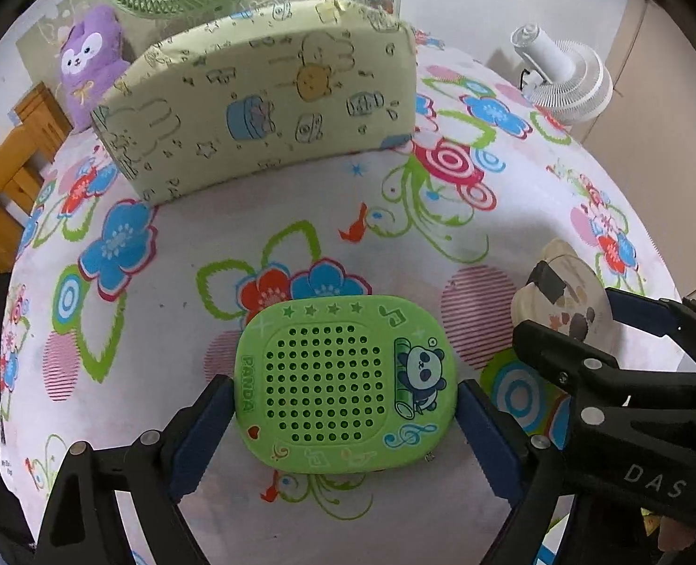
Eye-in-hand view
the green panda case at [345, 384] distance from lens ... 11 cm
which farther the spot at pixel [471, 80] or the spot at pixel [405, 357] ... the spot at pixel [471, 80]
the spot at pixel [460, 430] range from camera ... 12 cm
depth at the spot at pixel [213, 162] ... 16 cm
